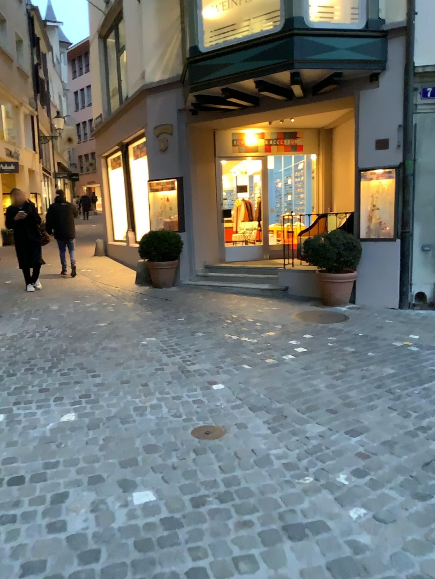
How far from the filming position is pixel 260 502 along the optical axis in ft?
7.11

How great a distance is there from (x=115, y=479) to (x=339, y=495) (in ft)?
3.55

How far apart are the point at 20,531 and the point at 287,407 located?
1.84m

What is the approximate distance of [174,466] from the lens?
249cm

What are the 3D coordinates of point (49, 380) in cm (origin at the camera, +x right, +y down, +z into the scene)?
(-132, 77, 377)

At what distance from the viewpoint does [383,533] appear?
194 cm

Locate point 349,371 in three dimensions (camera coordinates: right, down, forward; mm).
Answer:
(1105, 734, 3971)

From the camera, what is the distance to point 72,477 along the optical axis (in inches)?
93.1

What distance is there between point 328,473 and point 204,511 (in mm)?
695

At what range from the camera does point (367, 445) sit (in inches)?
106

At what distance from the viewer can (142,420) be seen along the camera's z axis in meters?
3.03

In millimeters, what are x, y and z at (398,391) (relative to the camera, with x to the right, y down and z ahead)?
(1343, 798, 3504)

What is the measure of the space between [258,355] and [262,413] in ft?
4.25

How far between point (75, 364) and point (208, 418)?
1.62 metres

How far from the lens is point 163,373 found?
3.94 m

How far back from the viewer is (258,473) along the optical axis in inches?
95.3

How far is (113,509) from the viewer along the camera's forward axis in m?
2.12
